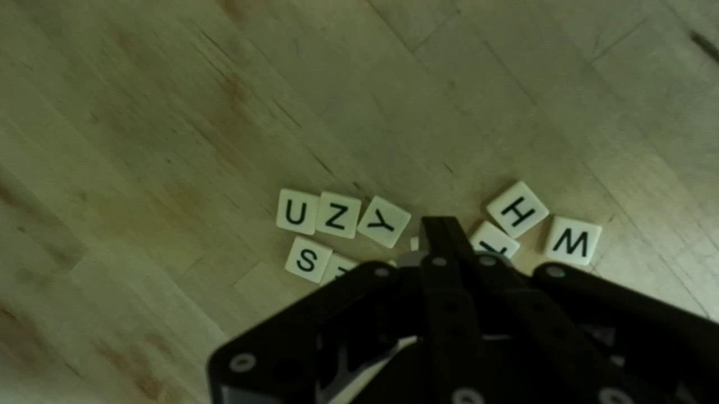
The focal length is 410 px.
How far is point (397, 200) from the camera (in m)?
0.185
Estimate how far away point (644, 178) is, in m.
0.167
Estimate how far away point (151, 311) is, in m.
0.223
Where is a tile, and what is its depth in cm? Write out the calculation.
Pixel: (518, 209)
Endpoints: (499, 224), (535, 196)
Span in pixels = sqrt((535 - 499)**2 + (224 - 196)**2) = 46 px
Actual span ~ 1.9 cm
Distance from the camera = focal length * actual span / span in pixels = 410 * 1.9 / 46 = 16.9 cm
